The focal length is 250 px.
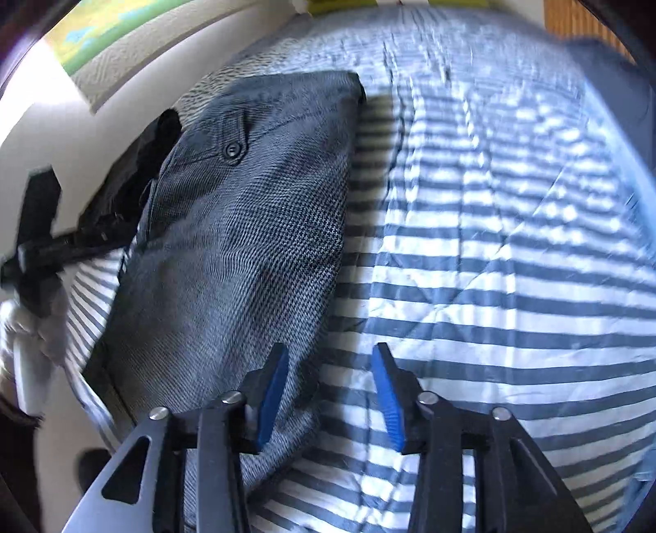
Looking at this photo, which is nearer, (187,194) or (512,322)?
(512,322)

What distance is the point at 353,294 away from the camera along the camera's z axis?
158 millimetres

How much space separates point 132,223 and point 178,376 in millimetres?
289

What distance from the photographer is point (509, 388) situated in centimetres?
10.7

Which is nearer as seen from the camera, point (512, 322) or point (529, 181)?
point (512, 322)

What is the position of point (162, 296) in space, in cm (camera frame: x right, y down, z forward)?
(-14.9, 1.2, 19.4)

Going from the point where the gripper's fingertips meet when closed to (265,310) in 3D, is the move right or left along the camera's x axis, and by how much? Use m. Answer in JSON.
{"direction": "left", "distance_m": 0.036}

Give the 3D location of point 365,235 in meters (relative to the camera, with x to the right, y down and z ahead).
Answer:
(0.026, -0.033, 0.170)

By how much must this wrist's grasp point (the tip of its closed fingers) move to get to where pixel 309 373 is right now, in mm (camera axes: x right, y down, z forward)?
(-11, 13, 4)

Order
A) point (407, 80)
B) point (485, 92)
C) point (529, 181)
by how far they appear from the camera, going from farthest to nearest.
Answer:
point (407, 80), point (485, 92), point (529, 181)

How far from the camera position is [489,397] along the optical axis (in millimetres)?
110

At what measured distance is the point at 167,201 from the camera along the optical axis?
0.695ft

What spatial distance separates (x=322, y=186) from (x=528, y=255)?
144mm

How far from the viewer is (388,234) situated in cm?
16.4

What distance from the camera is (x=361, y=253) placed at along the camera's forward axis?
16.6 centimetres

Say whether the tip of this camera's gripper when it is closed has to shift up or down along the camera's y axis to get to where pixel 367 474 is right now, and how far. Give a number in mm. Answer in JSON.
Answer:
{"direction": "down", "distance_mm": 74}

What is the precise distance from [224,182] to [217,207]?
0.098ft

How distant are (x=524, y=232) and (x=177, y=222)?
11.76 inches

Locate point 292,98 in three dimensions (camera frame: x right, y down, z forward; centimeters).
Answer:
(-3.2, -17.1, 18.7)

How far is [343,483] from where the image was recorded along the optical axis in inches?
4.57

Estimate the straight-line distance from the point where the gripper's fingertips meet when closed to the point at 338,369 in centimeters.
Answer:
2.1

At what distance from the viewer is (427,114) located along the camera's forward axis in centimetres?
19.7

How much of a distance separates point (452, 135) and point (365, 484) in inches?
10.81

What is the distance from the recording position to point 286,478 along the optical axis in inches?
4.94

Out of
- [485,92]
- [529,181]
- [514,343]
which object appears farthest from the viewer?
[485,92]

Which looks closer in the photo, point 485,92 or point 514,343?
point 514,343

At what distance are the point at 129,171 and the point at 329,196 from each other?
0.37 m
